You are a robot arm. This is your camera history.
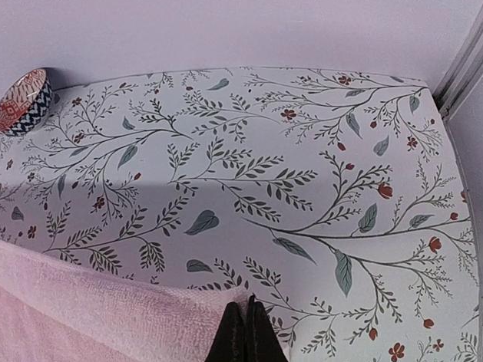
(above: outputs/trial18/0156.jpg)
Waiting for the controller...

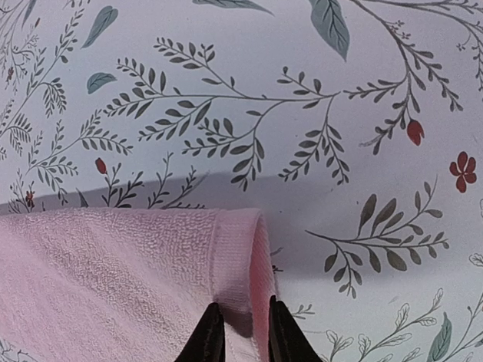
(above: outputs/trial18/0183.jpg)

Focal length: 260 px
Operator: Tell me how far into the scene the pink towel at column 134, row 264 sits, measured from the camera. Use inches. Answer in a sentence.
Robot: It's roughly 4.4 in from the lens.
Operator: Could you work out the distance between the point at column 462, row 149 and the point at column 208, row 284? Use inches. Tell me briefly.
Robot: Roughly 4.8 in in a straight line.
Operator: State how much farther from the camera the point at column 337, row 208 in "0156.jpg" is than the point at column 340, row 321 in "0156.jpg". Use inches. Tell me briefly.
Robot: About 1.6 in.
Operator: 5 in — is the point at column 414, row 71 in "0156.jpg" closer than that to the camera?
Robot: no
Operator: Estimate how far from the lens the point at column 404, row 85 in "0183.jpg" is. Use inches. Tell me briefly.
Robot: 3.6 in or so.
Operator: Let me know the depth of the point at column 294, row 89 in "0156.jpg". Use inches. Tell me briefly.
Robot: Estimated at 11.2 in.
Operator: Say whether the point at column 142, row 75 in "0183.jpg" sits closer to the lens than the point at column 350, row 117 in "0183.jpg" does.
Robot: no
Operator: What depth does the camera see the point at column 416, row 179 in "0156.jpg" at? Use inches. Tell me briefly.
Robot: Somewhere near 8.9 in.
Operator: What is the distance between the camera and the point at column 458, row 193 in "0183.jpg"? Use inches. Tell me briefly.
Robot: 3.5 in, roughly.
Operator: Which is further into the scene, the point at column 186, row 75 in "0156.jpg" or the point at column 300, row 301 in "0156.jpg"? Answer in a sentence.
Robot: The point at column 186, row 75 in "0156.jpg" is further.
